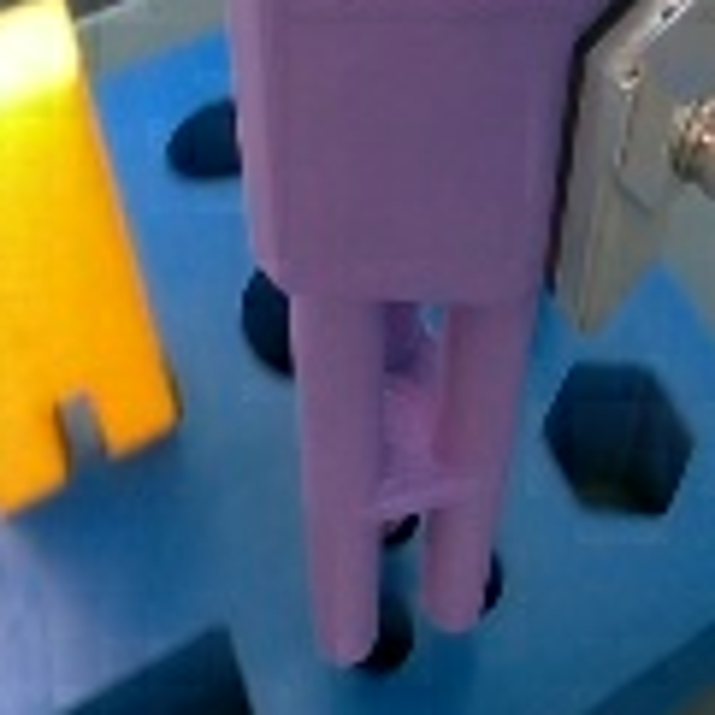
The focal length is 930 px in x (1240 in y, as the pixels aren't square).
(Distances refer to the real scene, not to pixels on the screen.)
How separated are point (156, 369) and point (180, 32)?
20.8 centimetres

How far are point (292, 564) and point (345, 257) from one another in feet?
0.431

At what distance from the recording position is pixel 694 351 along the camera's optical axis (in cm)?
27.2

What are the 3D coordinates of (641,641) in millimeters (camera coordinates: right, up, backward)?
(73, -54, -234)

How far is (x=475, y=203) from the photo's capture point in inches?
4.77

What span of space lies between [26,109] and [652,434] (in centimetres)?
19.2

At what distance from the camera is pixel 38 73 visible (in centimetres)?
19.1

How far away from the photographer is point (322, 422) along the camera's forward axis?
161 millimetres

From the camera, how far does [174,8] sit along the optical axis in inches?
17.07

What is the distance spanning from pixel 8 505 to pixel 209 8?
0.232 m

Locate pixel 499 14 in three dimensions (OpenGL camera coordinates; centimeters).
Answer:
(1.6, 2.9, -10.0)

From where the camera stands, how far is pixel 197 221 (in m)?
0.308

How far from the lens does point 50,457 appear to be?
25.7cm

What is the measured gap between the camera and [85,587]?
251 millimetres

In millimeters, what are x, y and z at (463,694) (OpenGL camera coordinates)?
(27, -63, -231)

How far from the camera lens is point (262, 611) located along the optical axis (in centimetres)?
24.5

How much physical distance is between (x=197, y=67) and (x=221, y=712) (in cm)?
17.3

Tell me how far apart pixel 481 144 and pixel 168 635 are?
0.163 metres
